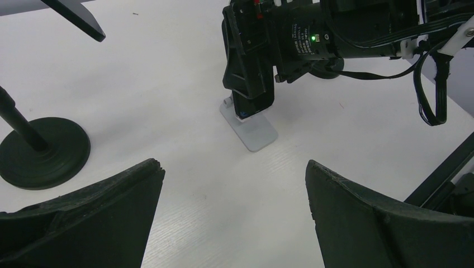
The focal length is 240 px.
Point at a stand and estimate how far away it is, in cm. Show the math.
Location: (44, 149)
Opposite edges: (13, 185), (46, 117)
Apparent span = sqrt((46 - 13)**2 + (185 - 117)**2) = 76 px
Physical span ~ 10.3 cm
Distance from the camera = focal length * physical span / apparent span = 240 * 10.3 / 76 = 32.5 cm
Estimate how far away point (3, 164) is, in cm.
32.3
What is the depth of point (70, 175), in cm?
34.1
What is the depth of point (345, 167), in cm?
44.5
